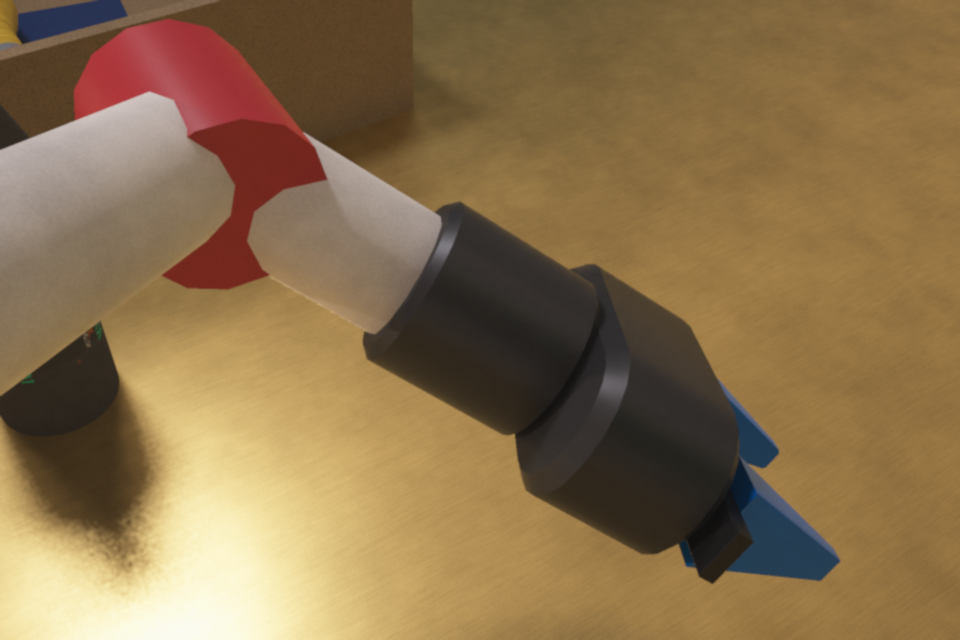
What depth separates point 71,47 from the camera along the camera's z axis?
524 millimetres

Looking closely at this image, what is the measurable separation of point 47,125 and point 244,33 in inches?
5.02

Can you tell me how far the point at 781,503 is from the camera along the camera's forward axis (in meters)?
0.29

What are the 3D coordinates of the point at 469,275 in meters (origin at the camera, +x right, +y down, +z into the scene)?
(-0.003, -0.013, 0.271)

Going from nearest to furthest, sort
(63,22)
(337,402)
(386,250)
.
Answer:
(386,250), (337,402), (63,22)

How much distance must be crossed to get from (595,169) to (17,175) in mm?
509

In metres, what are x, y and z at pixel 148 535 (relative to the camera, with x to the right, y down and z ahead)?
(-0.153, 0.099, 0.440)

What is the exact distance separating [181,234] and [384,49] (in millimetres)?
460

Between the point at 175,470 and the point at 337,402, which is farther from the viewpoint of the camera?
the point at 337,402

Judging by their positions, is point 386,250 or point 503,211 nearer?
point 386,250

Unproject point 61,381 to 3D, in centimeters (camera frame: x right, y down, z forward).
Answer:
(-20.1, 2.9, 45.8)

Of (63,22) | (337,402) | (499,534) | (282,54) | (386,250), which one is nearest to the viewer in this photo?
(386,250)

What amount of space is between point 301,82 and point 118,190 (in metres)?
0.45

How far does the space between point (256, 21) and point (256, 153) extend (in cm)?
37.0

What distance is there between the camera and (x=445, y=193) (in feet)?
2.08

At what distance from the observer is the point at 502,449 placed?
19.04 inches

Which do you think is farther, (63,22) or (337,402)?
(63,22)

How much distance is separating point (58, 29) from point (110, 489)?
459 mm

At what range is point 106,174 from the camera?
0.671 feet

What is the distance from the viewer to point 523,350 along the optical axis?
10.88 inches

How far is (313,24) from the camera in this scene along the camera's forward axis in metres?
0.61

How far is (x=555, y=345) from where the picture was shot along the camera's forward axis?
10.98 inches

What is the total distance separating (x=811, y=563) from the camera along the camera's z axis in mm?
300
